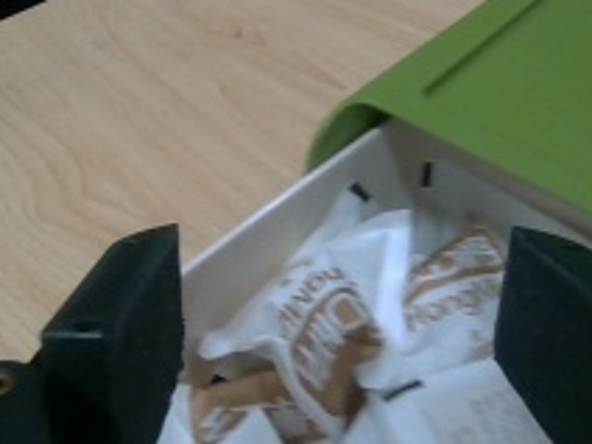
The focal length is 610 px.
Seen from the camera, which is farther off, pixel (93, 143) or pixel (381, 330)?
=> pixel (93, 143)
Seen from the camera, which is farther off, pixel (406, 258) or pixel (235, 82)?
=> pixel (235, 82)
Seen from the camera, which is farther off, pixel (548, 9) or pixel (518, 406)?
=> pixel (548, 9)
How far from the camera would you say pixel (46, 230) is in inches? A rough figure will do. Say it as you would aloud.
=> twelve inches
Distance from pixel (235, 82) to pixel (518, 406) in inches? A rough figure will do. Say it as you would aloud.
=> eleven inches
